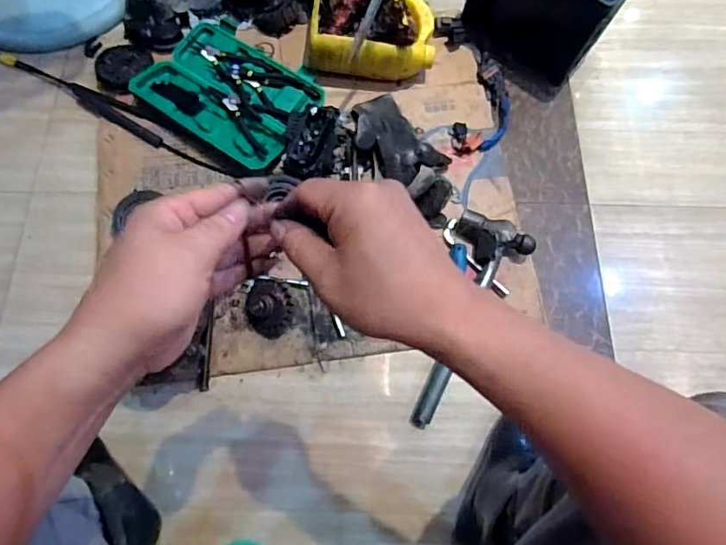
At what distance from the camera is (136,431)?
738 mm

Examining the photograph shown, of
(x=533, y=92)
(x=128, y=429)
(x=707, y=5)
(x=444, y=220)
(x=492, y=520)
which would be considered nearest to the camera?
(x=492, y=520)

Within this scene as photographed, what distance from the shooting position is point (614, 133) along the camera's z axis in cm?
91.3

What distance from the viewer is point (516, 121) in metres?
0.908

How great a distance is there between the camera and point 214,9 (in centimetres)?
92.5

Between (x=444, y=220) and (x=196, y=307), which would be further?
(x=444, y=220)

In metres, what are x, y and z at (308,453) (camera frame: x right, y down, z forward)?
(-0.082, 0.257, 0.758)

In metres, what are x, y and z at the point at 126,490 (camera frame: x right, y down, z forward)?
(-0.302, 0.274, 0.657)

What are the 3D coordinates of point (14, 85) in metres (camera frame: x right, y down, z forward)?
(-0.656, -0.352, 0.885)

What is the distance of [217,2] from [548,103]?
2.143ft

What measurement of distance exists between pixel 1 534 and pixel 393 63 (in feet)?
2.684

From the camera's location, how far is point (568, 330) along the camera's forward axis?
0.820m

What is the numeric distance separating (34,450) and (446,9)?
1.014 metres

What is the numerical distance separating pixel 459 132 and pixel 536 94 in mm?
172

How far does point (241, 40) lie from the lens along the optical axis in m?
0.907

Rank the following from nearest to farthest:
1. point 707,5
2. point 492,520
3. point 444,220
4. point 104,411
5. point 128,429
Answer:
point 104,411 < point 492,520 < point 128,429 < point 444,220 < point 707,5

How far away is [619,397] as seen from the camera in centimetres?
25.5

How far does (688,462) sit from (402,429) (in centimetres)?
56.0

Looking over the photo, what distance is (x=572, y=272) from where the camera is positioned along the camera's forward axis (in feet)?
2.795

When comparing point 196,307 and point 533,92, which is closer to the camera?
point 196,307

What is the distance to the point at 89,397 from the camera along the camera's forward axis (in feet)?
0.829

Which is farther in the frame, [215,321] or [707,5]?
[707,5]

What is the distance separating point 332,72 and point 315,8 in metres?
0.111
